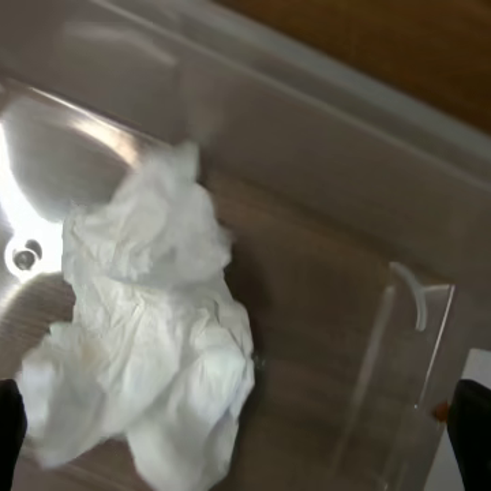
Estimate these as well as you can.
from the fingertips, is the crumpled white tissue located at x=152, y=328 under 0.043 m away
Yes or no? No
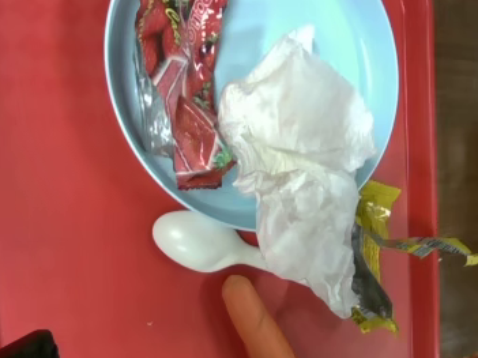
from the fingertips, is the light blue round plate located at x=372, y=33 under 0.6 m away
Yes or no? Yes
